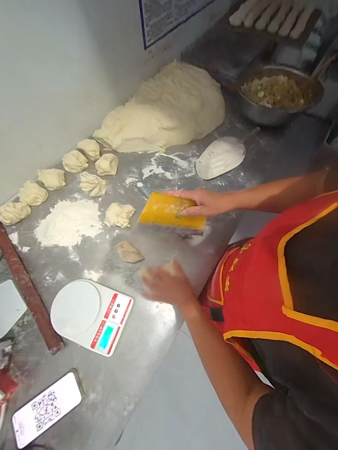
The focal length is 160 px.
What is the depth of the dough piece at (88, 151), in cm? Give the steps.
Edge pixels: (80, 141), (99, 158)
True size ~ 10.9 cm
Size in pixels = sqrt((99 - 80)**2 + (158 - 141)**2) = 25 px
Depth = focal length * true size / size in pixels = 160 * 10.9 / 25 = 69.8 cm
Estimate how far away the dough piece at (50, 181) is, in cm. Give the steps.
Edge pixels: (37, 179), (65, 179)
True size ~ 10.9 cm
Size in pixels = 65 - 37 = 28 px
Depth = focal length * true size / size in pixels = 160 * 10.9 / 28 = 62.3 cm
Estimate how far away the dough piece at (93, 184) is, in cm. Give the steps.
Edge pixels: (79, 185), (107, 185)
True size ~ 10.6 cm
Size in pixels = 107 - 79 = 28 px
Depth = focal length * true size / size in pixels = 160 * 10.6 / 28 = 60.6 cm
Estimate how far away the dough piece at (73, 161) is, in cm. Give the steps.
Edge pixels: (64, 168), (84, 156)
True size ~ 10.0 cm
Size in pixels = sqrt((84 - 64)**2 + (168 - 156)**2) = 23 px
Depth = focal length * true size / size in pixels = 160 * 10.0 / 23 = 69.6 cm
